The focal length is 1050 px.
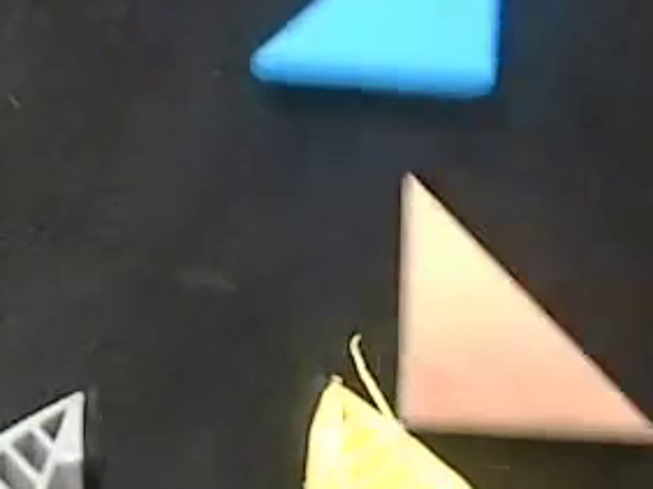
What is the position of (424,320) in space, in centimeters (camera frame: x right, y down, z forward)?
(1.4, 1.1, 16.0)

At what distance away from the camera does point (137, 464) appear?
15.2 cm

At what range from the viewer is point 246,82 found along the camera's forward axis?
0.161 meters

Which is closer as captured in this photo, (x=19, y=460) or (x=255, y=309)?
(x=19, y=460)

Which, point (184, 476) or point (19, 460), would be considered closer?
point (19, 460)

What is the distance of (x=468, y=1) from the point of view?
158 millimetres

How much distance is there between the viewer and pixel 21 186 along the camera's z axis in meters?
0.155

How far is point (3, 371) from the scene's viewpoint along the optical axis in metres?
0.151

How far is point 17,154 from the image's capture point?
0.155 meters

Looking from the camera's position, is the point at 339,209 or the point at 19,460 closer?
the point at 19,460

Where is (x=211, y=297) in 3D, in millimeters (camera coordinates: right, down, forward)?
(-17, 8, 156)

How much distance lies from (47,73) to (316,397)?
0.208 feet

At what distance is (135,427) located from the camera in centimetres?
15.2

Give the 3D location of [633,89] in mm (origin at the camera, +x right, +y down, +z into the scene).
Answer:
(45, -23, 168)

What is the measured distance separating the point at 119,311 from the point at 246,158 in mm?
30

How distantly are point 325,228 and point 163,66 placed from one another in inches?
1.37

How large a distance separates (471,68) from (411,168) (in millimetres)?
17

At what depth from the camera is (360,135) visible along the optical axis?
162mm

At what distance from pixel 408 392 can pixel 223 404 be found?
2.7cm

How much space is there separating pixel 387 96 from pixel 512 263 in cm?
3.1

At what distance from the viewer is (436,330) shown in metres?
0.160
